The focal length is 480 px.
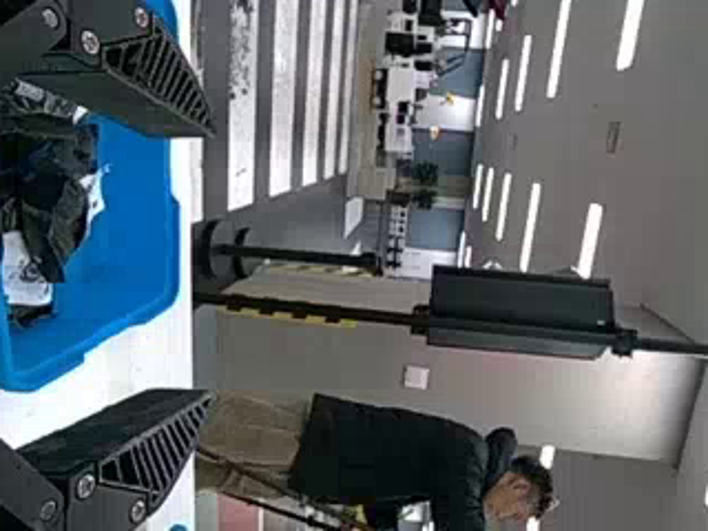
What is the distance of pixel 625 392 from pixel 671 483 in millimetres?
652

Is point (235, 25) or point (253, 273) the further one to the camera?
point (253, 273)

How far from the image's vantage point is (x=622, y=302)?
11.561 ft

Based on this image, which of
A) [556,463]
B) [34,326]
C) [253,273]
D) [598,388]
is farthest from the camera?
[556,463]

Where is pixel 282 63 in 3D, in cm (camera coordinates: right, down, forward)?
(-50.5, -143.9, 342.1)

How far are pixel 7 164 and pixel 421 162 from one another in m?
10.071

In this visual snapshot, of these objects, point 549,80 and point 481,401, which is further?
point 549,80

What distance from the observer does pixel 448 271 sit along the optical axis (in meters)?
1.899

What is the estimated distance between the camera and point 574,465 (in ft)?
13.459

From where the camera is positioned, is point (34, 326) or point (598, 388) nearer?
point (34, 326)

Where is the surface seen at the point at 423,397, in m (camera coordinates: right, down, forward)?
(0.401, 0.754, 2.720)

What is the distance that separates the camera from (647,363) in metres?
2.494

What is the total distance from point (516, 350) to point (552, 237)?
4052 millimetres

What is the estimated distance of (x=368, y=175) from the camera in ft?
25.943

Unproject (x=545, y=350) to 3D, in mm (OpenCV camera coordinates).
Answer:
(778, 347, 1896)

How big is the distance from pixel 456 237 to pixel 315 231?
18.918ft

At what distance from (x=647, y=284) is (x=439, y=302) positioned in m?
2.179

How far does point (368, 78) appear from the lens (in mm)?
7270

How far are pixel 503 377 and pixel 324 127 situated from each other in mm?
3287

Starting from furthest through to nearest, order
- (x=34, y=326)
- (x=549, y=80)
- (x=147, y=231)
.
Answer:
(x=549, y=80) > (x=147, y=231) > (x=34, y=326)

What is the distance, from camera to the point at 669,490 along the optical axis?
2.655 meters

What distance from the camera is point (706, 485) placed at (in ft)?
7.632

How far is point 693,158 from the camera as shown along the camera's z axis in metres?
2.785
